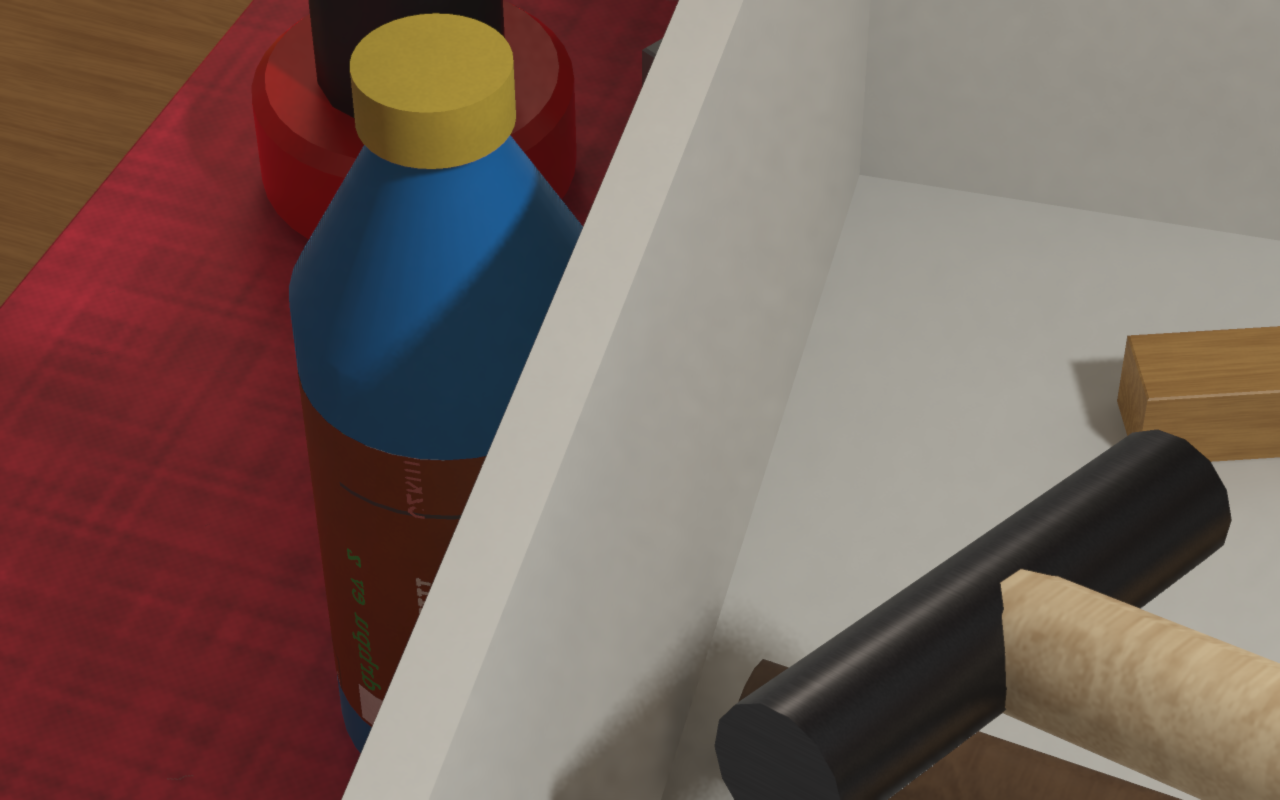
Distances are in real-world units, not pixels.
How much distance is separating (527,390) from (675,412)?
87mm

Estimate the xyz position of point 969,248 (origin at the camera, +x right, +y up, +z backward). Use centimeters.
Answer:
(8.8, 4.0, -73.4)

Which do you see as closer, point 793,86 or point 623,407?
point 623,407

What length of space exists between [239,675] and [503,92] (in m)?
0.19

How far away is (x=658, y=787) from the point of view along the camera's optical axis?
1.955 feet

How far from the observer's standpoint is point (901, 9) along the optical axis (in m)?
0.72

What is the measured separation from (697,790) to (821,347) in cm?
14.7

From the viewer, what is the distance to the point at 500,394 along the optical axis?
52.3 cm

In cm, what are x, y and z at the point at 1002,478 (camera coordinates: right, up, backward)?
(8.9, -1.9, -67.2)

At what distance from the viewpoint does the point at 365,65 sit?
1.654ft

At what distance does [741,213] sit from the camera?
573 mm

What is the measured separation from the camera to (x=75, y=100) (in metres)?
1.85

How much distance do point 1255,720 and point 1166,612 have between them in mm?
216

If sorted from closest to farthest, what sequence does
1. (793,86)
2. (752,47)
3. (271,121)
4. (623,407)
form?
(623,407) < (752,47) < (793,86) < (271,121)

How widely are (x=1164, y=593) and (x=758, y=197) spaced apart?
0.14 metres

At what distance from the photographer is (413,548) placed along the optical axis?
1.808 feet

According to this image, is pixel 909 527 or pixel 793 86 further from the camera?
pixel 909 527

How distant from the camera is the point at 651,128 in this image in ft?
1.65

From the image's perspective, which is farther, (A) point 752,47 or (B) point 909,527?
(B) point 909,527

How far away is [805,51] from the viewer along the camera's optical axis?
2.040ft

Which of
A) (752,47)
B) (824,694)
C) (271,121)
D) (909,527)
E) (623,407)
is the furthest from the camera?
(271,121)

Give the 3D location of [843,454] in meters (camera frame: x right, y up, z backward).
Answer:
(0.050, -0.013, -0.679)

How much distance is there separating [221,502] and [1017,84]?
234 mm
